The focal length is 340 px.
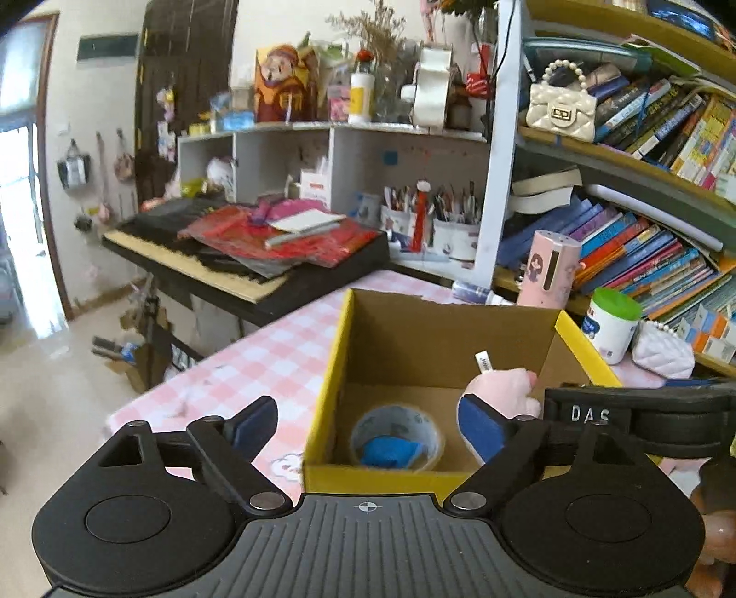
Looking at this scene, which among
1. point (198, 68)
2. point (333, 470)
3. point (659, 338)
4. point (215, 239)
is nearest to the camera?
point (333, 470)

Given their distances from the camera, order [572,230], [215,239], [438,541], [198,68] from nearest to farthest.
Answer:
[438,541] < [572,230] < [215,239] < [198,68]

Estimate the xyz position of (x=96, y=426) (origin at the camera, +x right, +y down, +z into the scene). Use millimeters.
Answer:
(-1155, 459, 1059)

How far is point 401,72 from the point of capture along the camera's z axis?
2.143 ft

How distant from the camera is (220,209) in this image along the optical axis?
0.87 m

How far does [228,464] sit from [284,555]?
0.03 metres

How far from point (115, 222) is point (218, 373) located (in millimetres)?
2254

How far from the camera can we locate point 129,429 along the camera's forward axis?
7.8 cm

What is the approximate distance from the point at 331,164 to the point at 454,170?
32.3 centimetres

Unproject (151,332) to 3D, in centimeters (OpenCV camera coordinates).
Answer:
(-83.6, 5.8, 112.7)

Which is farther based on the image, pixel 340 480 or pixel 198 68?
pixel 198 68

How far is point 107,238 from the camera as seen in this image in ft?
2.81

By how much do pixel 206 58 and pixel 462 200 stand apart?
1420mm

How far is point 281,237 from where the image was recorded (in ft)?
2.09

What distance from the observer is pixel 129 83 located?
4.848ft

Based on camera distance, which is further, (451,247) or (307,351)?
(451,247)

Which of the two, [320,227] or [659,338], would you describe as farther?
[320,227]

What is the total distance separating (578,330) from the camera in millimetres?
296

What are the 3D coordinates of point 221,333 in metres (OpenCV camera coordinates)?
(-0.559, 0.059, 1.211)

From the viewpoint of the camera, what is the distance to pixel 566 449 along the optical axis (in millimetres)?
80

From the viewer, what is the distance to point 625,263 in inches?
20.49

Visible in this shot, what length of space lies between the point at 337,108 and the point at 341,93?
4.1cm

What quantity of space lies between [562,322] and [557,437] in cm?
28.9
